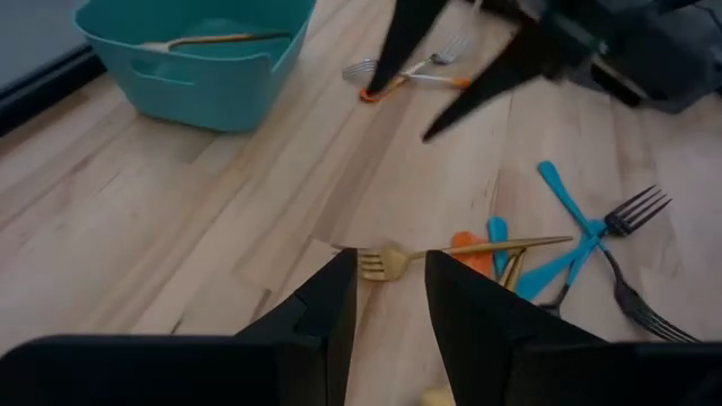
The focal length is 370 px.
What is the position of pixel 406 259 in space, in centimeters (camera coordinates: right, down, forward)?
(3.3, 4.1, 27.7)

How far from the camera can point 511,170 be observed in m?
0.365

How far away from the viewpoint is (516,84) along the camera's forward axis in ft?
0.596

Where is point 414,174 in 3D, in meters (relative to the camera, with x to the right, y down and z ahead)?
(0.047, -0.029, 0.334)

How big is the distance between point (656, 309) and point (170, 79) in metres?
0.425

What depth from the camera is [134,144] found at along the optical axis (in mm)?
289

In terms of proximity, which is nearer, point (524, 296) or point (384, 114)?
point (524, 296)

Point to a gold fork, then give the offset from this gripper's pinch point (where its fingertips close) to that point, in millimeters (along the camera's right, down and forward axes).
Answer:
(389, 262), offset (10, 23, 163)

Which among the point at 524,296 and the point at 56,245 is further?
the point at 524,296

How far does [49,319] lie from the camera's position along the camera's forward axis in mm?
205

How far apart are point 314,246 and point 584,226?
249 millimetres

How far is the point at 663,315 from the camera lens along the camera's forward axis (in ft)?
0.968

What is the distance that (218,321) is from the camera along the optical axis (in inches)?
8.79

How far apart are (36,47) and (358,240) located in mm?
323

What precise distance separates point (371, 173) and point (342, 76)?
142mm

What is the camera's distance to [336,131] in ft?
1.137

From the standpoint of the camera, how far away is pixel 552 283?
29.2 centimetres

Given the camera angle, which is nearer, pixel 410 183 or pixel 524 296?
pixel 524 296
